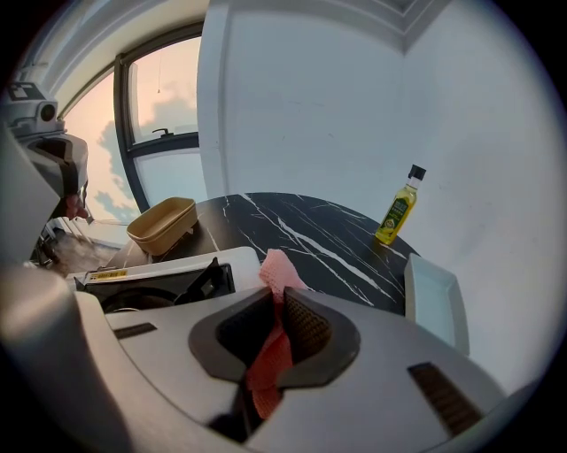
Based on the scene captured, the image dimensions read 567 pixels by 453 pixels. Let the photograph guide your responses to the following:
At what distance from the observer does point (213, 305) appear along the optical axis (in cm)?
6.7

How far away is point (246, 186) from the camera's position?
73.2 cm

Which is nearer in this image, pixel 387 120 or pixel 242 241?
pixel 242 241

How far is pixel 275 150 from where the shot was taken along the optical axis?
633mm

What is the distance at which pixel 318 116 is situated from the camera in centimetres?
53.7

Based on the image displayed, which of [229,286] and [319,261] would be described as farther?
[319,261]

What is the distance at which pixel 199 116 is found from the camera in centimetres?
46.4

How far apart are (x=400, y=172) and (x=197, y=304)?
0.92 meters

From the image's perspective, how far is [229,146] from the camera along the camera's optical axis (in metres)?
0.60

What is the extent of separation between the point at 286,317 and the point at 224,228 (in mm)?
268

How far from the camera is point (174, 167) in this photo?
2.755ft

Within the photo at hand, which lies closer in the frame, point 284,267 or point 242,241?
point 284,267

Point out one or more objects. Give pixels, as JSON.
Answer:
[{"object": "cloth", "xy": [270, 363]}]

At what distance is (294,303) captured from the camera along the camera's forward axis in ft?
0.28

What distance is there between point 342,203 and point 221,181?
28.82 inches

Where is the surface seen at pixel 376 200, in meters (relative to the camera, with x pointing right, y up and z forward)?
(0.627, 0.153, 0.775)

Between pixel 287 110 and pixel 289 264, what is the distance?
701 millimetres

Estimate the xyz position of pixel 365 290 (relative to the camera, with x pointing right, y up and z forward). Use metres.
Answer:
(0.151, -0.122, 0.204)
